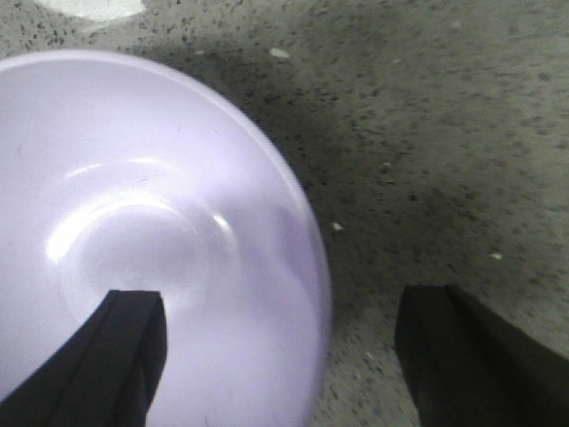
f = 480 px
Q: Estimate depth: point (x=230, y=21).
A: Somewhere near 17.7 centimeters.
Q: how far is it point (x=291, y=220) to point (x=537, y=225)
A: I get 9.8 centimeters.
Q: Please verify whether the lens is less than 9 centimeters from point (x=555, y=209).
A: no
